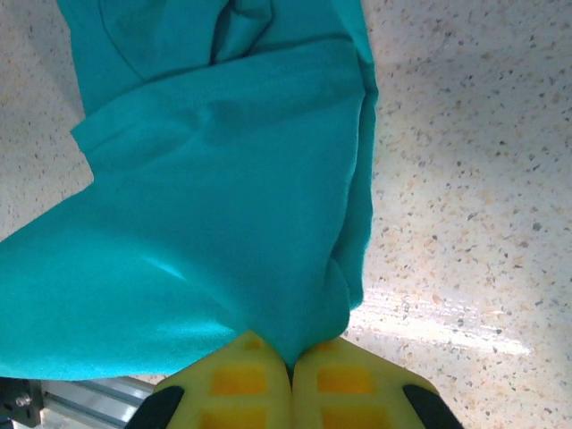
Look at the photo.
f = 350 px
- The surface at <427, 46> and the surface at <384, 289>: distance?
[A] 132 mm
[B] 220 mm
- A
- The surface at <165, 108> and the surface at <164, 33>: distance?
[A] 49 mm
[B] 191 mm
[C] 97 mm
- A
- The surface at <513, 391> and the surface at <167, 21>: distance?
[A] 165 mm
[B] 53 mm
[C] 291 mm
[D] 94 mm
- C
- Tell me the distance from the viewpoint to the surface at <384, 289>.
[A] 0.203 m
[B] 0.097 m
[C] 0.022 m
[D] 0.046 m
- A
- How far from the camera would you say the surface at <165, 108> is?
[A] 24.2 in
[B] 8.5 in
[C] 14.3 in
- B
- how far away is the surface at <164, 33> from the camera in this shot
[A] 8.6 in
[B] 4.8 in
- A
